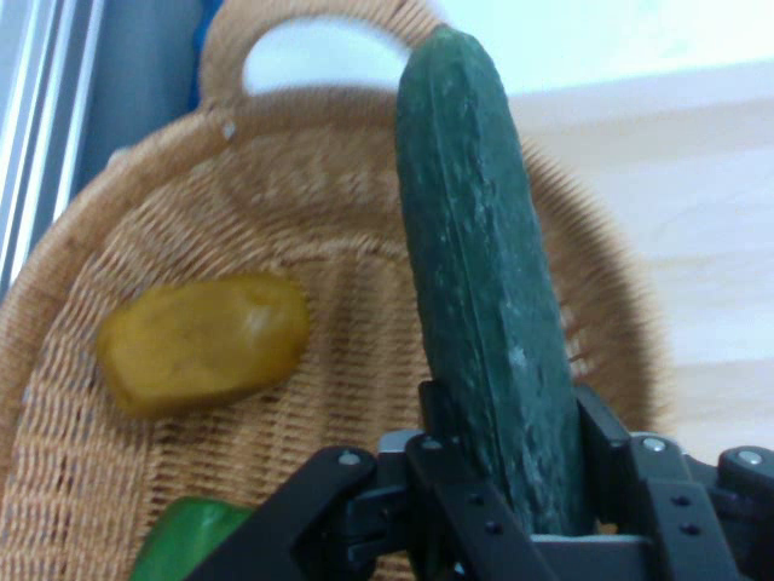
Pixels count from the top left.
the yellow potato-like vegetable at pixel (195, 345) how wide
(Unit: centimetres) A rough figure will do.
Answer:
5 centimetres
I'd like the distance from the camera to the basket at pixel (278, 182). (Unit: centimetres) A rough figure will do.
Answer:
33 centimetres
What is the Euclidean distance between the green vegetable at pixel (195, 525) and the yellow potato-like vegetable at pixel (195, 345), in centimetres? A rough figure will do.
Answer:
7 centimetres
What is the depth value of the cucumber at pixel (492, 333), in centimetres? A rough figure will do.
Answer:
15 centimetres
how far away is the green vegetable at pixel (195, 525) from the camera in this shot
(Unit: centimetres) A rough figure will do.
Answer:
27 centimetres
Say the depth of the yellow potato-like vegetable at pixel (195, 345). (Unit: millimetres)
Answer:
299 millimetres
